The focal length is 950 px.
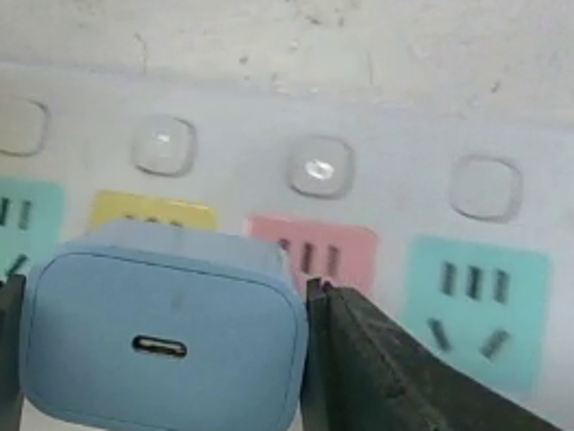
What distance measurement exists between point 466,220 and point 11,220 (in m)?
0.121

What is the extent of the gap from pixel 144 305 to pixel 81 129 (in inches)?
5.26

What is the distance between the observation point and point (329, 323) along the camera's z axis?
129 mm

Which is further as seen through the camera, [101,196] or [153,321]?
[101,196]

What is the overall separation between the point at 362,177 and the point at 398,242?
0.019m

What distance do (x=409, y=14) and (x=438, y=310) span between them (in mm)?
91

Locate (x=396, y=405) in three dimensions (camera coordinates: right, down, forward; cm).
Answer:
(1.1, 1.9, 9.6)

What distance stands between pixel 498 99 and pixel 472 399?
0.191 metres

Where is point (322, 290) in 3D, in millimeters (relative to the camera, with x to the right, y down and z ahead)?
(5, 11, 140)

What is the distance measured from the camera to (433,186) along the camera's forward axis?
0.248 m

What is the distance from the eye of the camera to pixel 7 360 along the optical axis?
12.8 centimetres

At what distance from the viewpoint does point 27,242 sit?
0.252 m

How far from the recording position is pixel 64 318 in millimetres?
136

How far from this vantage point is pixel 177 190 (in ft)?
0.828

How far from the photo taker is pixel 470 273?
9.63 inches

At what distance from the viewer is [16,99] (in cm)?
26.4

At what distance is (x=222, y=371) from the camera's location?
13.7 cm

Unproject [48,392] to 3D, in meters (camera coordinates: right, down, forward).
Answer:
(-0.035, 0.026, 0.137)

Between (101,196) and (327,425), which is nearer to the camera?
(327,425)

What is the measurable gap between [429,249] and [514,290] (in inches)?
0.91

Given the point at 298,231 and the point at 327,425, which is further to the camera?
the point at 298,231
